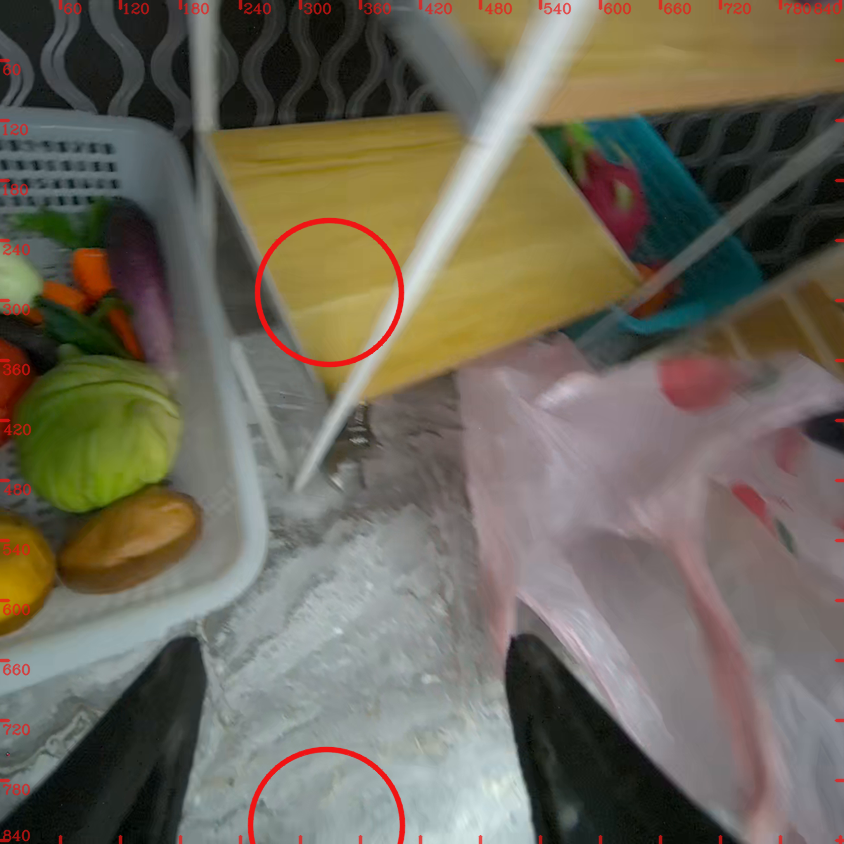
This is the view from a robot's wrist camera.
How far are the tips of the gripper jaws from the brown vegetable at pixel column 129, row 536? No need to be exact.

The brown vegetable at pixel column 129, row 536 is 240 mm away.

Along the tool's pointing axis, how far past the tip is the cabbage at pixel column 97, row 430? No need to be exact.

Estimated 185 mm.

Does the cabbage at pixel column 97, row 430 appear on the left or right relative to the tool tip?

Left, as far as I can tell.

